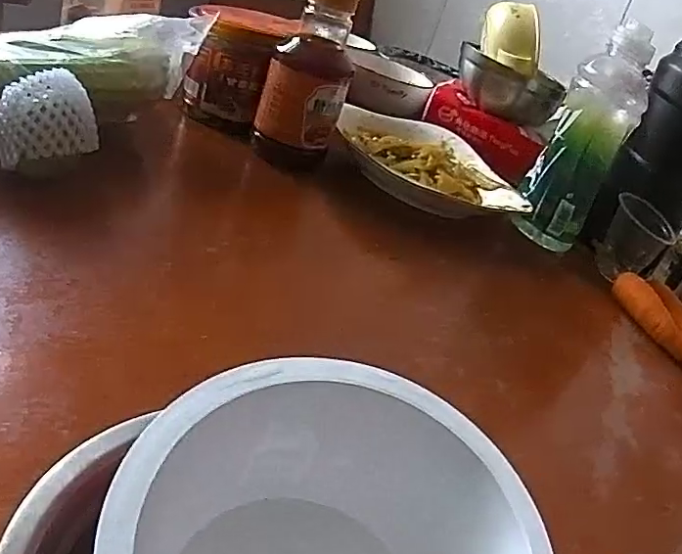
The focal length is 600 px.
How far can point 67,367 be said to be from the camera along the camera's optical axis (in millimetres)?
228

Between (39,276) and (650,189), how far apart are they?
552 mm

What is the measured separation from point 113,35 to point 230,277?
0.21 meters

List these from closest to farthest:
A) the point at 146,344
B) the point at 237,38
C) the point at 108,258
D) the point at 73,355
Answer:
the point at 73,355 → the point at 146,344 → the point at 108,258 → the point at 237,38

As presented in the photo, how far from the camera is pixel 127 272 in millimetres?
294

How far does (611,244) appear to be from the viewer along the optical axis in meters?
0.55

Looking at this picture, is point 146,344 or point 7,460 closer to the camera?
point 7,460

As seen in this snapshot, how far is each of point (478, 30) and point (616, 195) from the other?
753 millimetres

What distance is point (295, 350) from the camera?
29.0cm

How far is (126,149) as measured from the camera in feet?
1.34

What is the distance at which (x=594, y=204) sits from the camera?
1.909ft

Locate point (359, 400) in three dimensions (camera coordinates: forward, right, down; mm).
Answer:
(150, 5, 31)

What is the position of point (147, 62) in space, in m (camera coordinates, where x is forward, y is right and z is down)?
(0.389, -0.122, -0.157)

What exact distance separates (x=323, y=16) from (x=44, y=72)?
19.7cm

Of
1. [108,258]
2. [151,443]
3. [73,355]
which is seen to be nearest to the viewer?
[151,443]

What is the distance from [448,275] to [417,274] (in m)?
0.03

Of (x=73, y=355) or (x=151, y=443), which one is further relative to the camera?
(x=73, y=355)

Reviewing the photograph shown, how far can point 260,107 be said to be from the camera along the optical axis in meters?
0.45

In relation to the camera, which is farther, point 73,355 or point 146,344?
point 146,344

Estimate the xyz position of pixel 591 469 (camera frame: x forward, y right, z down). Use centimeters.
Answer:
(31.2, 14.8, 9.7)

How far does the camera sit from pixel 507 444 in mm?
296

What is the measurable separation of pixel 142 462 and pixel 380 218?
1.164ft

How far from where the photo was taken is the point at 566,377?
377mm
